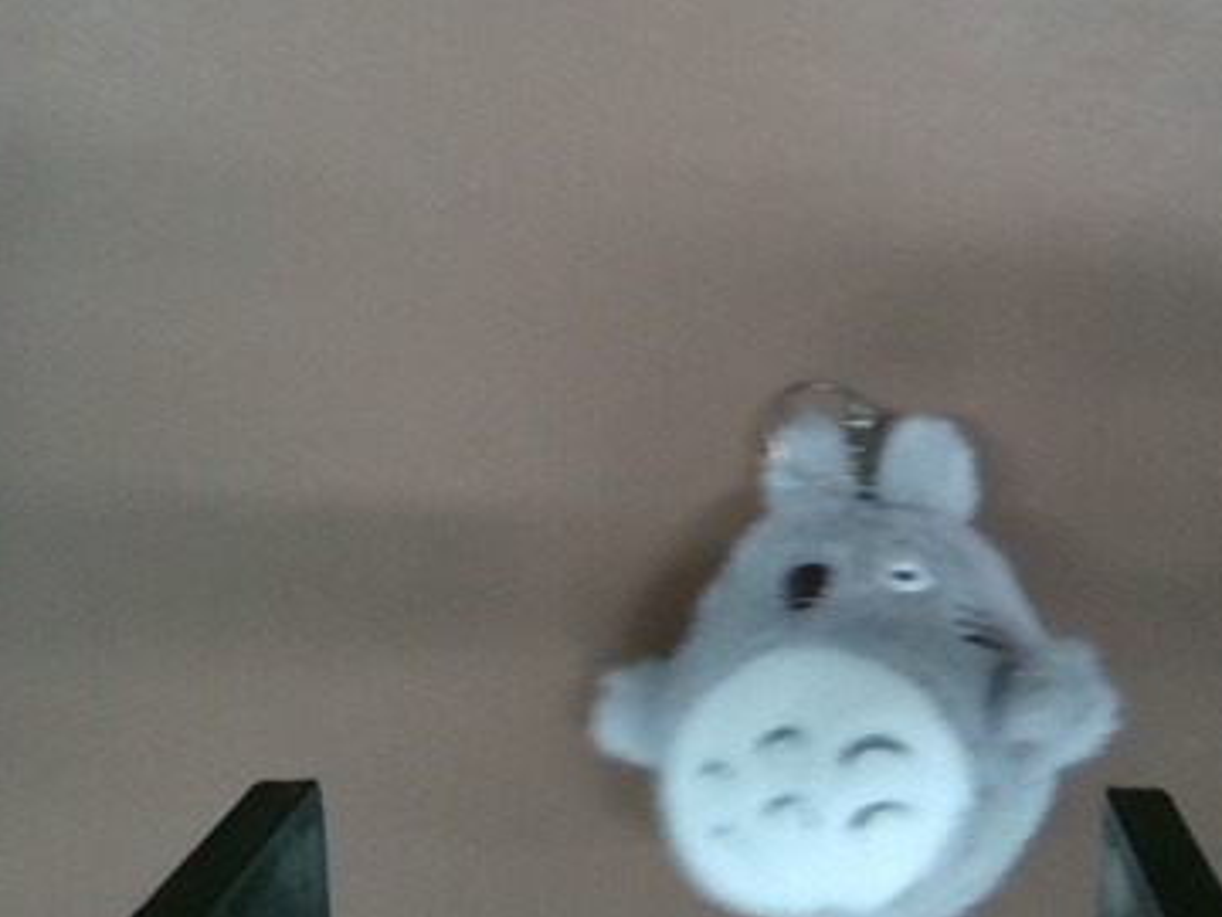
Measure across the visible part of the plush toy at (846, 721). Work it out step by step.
Real size ≈ 8.8 cm
Endpoints: (721, 905), (976, 532)
Apparent size = √((976 − 721)² + (905 − 532)²) = 452 px
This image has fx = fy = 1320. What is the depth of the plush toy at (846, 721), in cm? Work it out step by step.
Depth = focal length × real size ÷ apparent size = 1320 × 8.8 ÷ 452 = 25.7 cm
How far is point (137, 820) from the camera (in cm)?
29.4
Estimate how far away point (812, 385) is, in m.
0.295
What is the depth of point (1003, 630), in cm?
25.8
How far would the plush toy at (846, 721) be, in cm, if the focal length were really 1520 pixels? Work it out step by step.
Depth = focal length × real size ÷ apparent size = 1520 × 8.8 ÷ 452 = 29.6 cm
